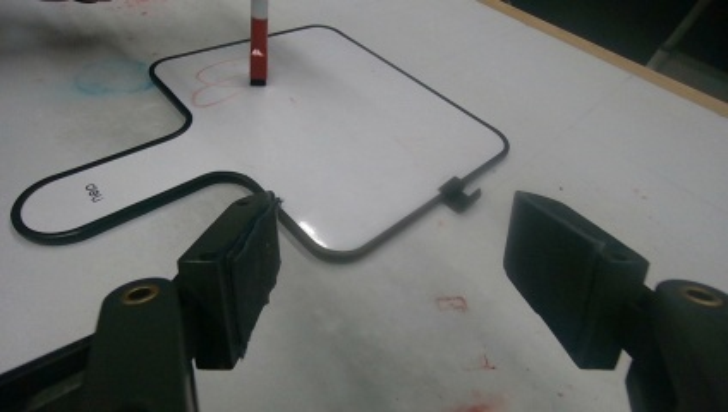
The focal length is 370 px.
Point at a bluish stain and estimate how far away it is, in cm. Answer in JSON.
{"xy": [117, 76], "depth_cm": 24.2}
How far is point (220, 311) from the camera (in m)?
0.068
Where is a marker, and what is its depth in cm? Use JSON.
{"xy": [261, 62], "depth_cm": 24.1}
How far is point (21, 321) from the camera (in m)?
0.135
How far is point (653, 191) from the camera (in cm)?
24.2
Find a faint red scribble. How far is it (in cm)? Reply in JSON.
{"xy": [224, 86], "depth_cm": 24.4}
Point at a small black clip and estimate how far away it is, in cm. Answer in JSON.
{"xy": [459, 201], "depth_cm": 20.7}
